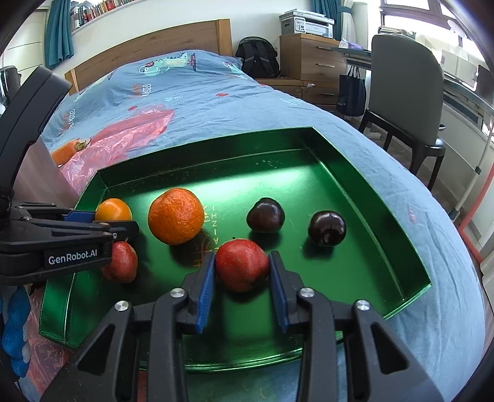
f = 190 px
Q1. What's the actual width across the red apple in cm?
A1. 3.2 cm

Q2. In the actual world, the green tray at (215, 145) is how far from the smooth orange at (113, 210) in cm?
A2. 13.7 cm

